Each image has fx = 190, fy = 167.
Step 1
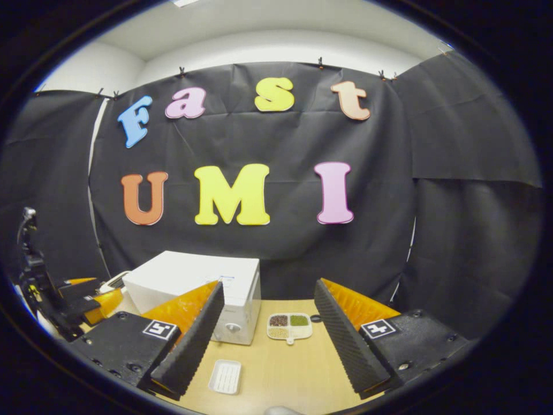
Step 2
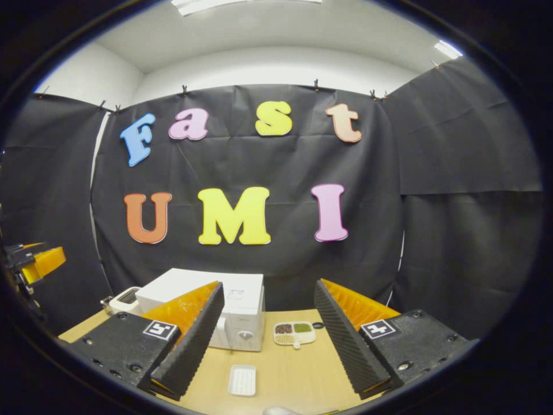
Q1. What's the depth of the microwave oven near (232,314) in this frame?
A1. roughly 425 mm

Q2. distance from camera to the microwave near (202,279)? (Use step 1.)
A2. roughly 504 mm

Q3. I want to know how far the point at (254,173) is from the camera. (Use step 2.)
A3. roughly 910 mm

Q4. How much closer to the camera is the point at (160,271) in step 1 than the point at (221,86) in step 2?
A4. 338 mm

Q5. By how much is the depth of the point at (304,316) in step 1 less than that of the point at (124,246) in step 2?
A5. 195 mm

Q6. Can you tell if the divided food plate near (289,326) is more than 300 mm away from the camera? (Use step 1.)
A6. yep

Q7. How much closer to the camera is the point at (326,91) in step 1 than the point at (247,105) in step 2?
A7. 123 mm

